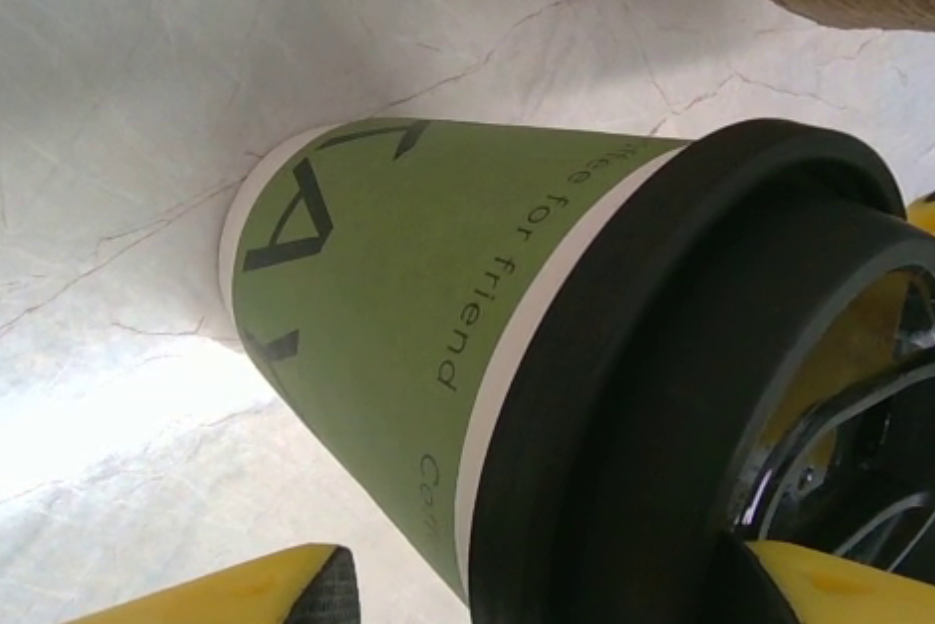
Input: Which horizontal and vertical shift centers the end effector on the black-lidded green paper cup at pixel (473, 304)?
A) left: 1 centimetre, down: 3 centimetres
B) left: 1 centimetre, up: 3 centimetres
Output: B) left: 1 centimetre, up: 3 centimetres
